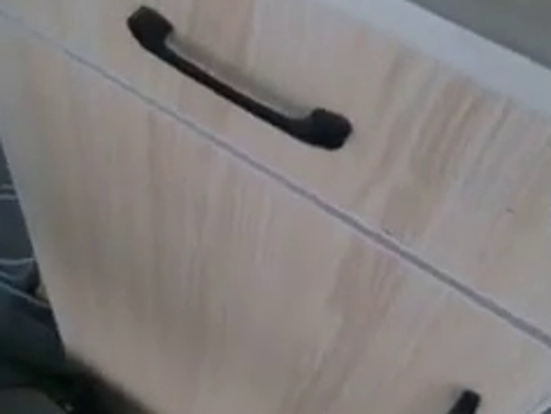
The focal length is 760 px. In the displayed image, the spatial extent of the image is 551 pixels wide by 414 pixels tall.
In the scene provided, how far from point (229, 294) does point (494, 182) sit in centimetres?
31.8

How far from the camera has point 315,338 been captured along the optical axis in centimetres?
56.7

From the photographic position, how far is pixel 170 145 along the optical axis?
47.5 cm

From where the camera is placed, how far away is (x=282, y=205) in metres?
0.447

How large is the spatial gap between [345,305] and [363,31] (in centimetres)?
23.0

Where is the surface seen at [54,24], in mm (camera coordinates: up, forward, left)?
(109, 452, 134)

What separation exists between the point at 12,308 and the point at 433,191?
3.487ft

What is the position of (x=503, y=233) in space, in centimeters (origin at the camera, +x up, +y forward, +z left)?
(-1.3, 35.0, -10.0)

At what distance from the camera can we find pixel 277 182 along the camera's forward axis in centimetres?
43.0

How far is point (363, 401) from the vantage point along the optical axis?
60.4 centimetres

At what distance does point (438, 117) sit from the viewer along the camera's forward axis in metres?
0.320

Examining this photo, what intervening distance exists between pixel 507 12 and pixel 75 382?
1.045 metres

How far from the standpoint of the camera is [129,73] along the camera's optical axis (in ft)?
1.440

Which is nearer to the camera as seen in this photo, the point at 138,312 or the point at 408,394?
the point at 408,394

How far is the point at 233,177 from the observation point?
0.458 meters

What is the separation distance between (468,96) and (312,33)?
0.070m

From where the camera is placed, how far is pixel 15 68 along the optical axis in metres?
0.540

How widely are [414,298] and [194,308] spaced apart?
0.299 metres

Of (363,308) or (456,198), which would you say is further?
(363,308)

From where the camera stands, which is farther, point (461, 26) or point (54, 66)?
point (54, 66)

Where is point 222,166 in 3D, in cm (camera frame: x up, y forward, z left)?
(2.3, 45.6, 3.4)

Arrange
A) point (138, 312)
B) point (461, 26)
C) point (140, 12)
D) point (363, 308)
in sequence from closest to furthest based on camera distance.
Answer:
point (461, 26) < point (140, 12) < point (363, 308) < point (138, 312)

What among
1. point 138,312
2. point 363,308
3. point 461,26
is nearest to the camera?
point 461,26
